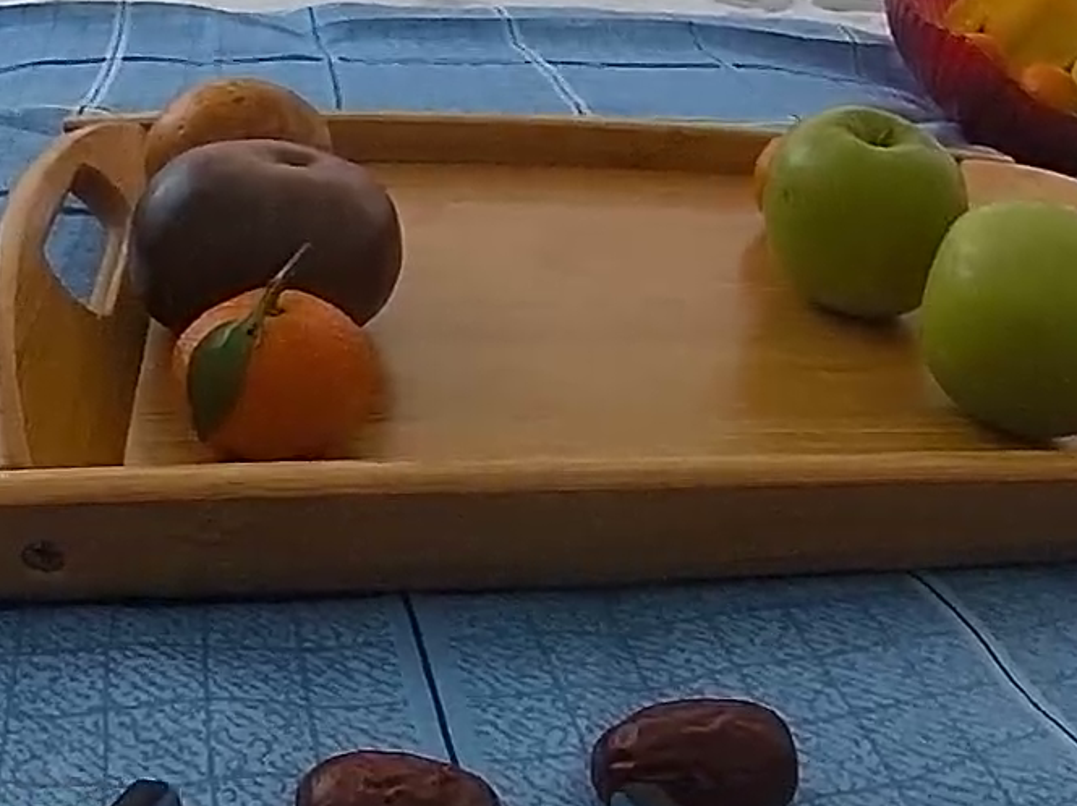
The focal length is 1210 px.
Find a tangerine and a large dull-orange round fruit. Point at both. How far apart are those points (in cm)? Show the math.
Tangerine: at (277, 373), depth ≈ 23.5 cm
Large dull-orange round fruit: at (224, 110), depth ≈ 31.1 cm
Difference across the image ≈ 8.4 cm
Depth difference = 31.1 − 23.5 = 7.6 cm
Distance = √(difference across the image² + depth difference²) = √(8.4² + 7.6²) = 11.3 cm
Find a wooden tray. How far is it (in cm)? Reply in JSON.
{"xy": [611, 387], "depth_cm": 28.6}
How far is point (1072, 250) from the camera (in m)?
0.246
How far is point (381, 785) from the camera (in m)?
0.160
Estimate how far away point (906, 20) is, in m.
0.573
